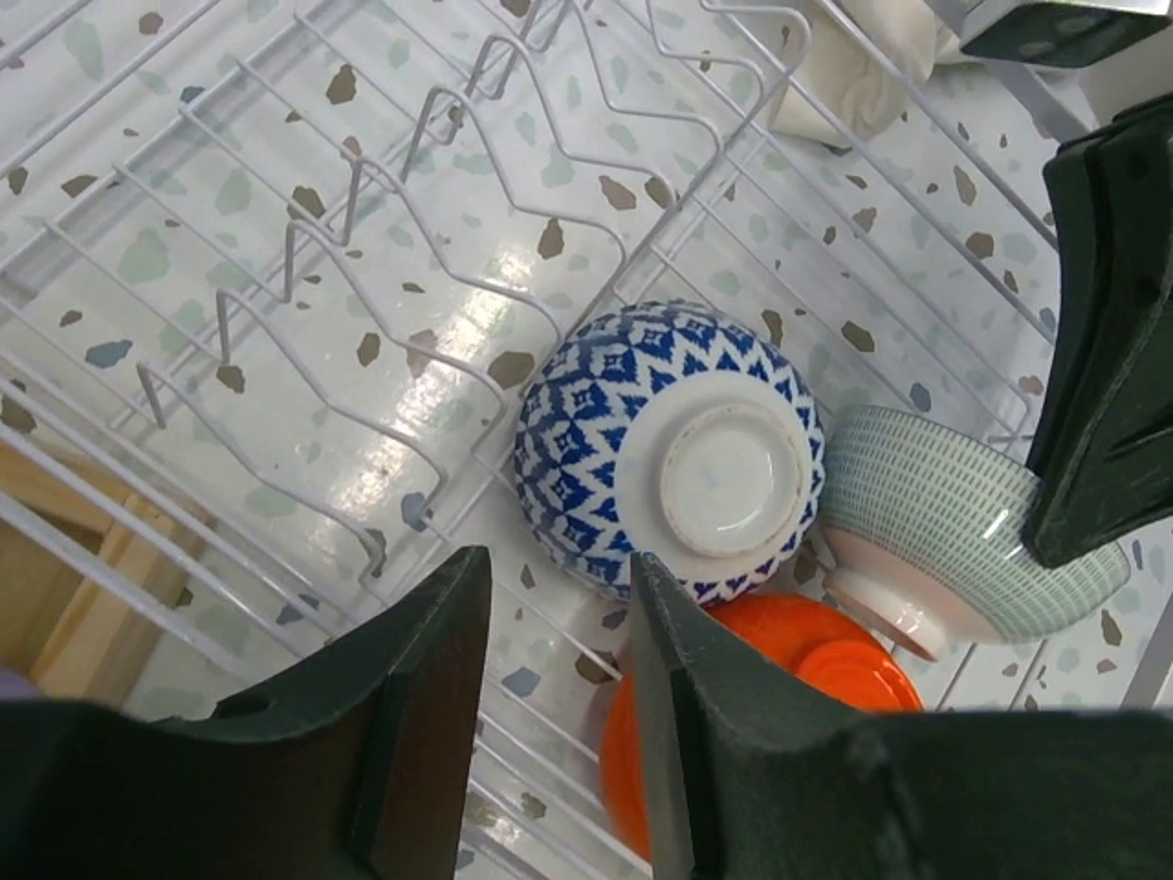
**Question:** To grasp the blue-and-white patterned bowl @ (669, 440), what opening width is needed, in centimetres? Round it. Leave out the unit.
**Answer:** 11

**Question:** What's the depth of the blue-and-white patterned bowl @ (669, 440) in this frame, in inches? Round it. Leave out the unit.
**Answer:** 9

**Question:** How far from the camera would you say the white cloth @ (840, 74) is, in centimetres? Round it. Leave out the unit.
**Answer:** 34

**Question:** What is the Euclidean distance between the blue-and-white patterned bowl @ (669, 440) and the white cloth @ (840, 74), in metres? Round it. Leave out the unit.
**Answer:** 0.23

